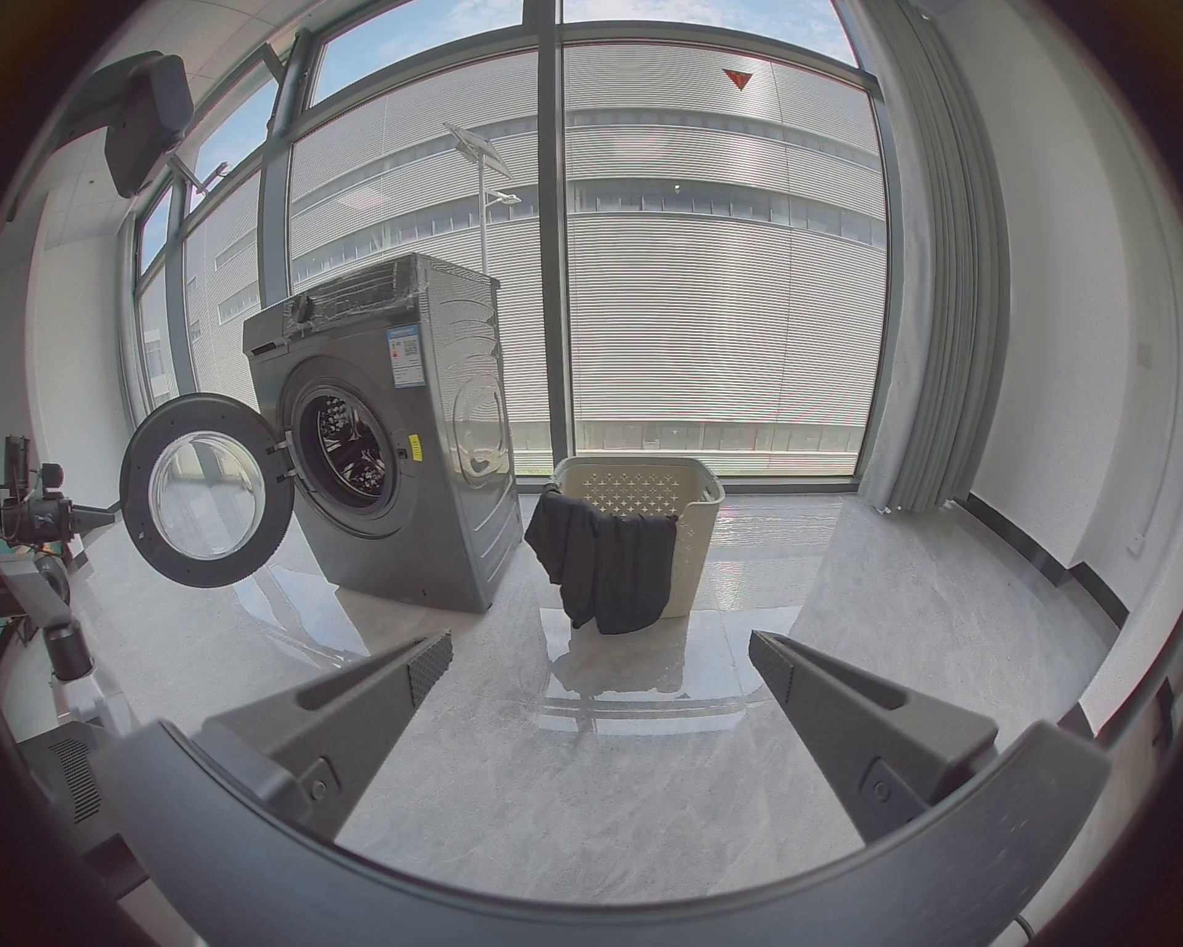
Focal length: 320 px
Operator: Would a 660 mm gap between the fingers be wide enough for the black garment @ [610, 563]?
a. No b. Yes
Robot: b.
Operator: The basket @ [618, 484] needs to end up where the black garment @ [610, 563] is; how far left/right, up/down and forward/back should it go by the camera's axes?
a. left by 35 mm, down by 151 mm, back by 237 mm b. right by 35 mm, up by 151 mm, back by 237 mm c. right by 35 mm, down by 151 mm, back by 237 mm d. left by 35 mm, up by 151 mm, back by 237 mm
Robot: a.
